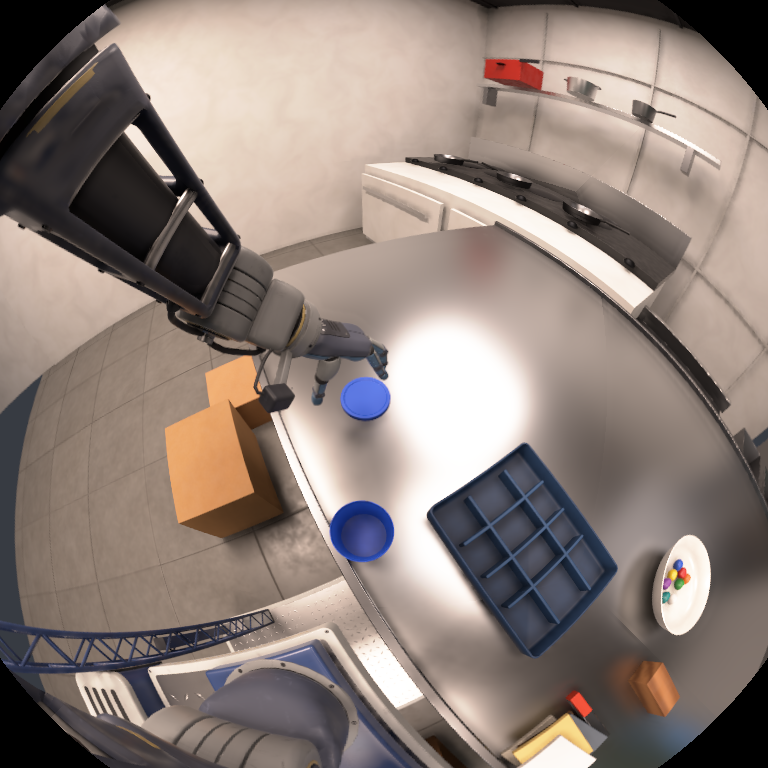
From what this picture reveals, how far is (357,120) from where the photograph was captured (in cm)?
193.3

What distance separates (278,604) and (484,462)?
948mm

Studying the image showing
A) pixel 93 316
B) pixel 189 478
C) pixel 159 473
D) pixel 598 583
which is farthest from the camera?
pixel 93 316

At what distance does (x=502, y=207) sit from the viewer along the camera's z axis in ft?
4.581

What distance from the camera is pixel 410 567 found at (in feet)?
1.005

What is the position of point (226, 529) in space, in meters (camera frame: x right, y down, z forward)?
(-0.686, 0.634, 0.995)

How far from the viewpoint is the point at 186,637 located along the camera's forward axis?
0.386 metres

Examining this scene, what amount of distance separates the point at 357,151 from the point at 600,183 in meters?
2.312

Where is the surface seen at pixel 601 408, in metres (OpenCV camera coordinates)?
(0.434, 0.049, 0.451)

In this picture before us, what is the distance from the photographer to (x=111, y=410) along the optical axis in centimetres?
141.6

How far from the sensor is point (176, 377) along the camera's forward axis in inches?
63.36

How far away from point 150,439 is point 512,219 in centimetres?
247.7

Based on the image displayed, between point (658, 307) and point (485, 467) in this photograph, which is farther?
point (658, 307)

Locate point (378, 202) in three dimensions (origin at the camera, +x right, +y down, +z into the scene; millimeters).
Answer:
(-49, -1604, 2162)

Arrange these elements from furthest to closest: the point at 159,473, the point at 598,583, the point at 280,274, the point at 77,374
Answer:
the point at 77,374 > the point at 159,473 > the point at 280,274 > the point at 598,583

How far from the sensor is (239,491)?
86.8cm

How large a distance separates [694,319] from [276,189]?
4072 millimetres

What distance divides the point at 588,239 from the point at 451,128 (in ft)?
8.158

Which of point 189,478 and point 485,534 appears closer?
point 485,534

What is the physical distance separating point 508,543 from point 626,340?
2.182 ft

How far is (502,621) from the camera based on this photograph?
0.237 metres

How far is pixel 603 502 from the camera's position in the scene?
0.340 metres

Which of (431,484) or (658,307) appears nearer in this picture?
(431,484)
